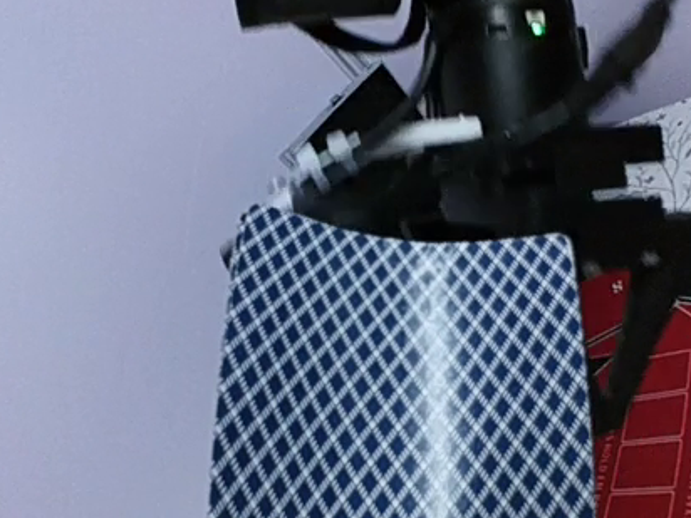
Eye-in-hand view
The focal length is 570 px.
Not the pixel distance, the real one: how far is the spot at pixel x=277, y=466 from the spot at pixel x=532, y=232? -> 3.7 in.
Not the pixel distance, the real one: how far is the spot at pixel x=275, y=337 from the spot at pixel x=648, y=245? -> 4.5 in.
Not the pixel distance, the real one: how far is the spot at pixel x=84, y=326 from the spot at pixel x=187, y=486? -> 8.6 in.
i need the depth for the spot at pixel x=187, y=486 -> 24.3 in.
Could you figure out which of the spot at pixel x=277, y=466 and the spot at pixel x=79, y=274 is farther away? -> The spot at pixel x=79, y=274.
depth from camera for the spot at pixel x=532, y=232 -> 5.6 in.
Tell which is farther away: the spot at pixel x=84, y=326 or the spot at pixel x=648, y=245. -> The spot at pixel x=84, y=326.
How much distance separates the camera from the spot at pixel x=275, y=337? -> 3.6 in.
